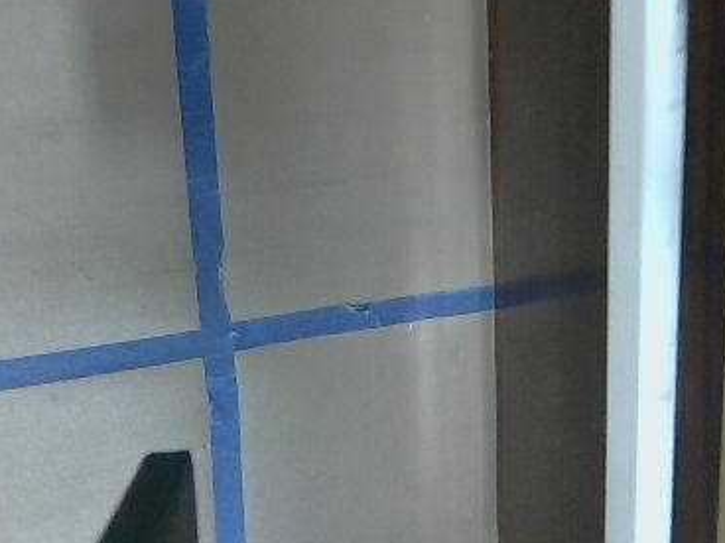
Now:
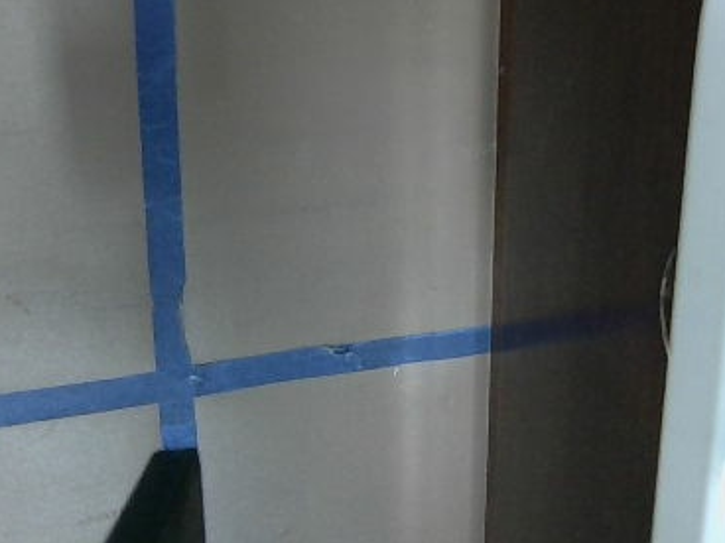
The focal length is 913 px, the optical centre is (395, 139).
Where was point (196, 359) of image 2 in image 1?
[234, 317]
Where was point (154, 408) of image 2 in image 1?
[199, 361]
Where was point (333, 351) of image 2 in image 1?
[354, 309]
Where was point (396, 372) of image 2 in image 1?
[411, 328]
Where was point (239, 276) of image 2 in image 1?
[269, 243]
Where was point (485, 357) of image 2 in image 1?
[489, 313]
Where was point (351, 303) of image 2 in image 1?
[368, 266]
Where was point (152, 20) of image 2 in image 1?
[188, 21]
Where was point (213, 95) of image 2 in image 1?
[242, 84]
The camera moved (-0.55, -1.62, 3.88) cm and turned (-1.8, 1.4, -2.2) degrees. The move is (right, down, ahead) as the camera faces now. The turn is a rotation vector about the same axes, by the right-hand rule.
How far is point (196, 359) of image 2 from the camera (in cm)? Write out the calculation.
Match in image 1: (234, 317)
Lens distortion: small
With the camera's turn undone = (234, 317) rotated by (1.8, -1.4, 2.2) degrees = (206, 281)
Shift in y = 281 - 359 = -78 px
Pixels from centre = 281 - 139 = 142 px
Depth = (focal length * move down - pixels from centre * move ahead) / shift = (913 * (-1.62) - 142 * 3.88) / (-78) = (-1479.06 - 550.96) / (-78) = -2030.02 / (-78) = 26.0 cm
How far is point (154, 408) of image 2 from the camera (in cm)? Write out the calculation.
Match in image 1: (199, 361)
Lens distortion: small
With the camera's turn undone = (199, 361) rotated by (1.8, -1.4, 2.2) degrees = (169, 324)
Shift in y = 324 - 408 = -84 px
Pixels from centre = 324 - 139 = 185 px
Depth = (focal length * move down - pixels from centre * move ahead) / shift = (913 * (-1.62) - 185 * 3.88) / (-84) = (-1479.06 - 717.8) / (-84) = -2196.86 / (-84) = 26.2 cm
